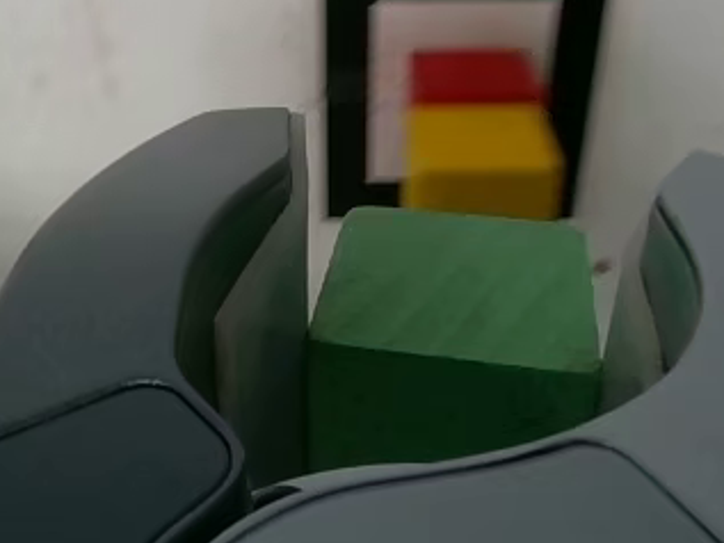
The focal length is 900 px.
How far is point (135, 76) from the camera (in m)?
0.317
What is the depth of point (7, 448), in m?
0.073
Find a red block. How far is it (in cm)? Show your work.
Position in the image: (448, 76)
Endpoints: (412, 76), (535, 76)
Size in the image = 535 - 412 = 123 px
True size ≈ 4.0 cm
Distance from the camera = focal length × true size / size in the image = 900 × 4.0 / 123 = 29.3 cm
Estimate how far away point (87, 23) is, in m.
0.307
